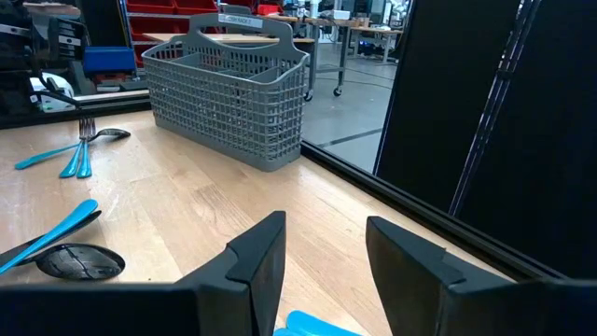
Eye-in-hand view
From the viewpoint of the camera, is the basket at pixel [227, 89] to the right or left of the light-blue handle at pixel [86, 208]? right
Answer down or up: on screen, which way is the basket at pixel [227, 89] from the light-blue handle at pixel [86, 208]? up
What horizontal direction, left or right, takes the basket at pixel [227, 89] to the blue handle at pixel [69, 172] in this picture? left
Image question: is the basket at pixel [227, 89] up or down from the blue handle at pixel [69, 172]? up
